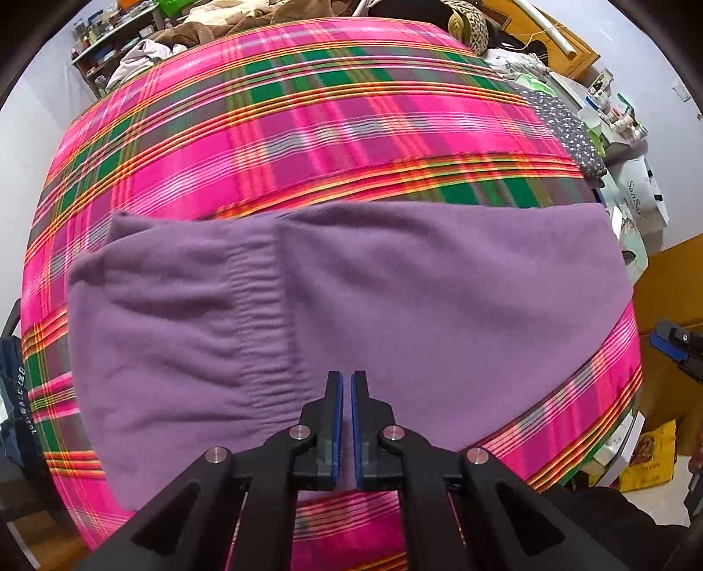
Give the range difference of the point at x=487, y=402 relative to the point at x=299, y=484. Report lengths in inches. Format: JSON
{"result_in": 3.7}

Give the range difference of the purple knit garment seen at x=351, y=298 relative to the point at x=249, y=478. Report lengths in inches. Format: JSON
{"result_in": 4.0}

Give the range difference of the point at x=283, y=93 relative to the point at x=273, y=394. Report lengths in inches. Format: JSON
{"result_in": 3.0}

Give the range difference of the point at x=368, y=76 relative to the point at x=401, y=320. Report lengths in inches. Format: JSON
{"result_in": 2.4}

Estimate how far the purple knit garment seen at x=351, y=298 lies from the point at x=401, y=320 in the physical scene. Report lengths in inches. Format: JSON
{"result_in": 1.3}

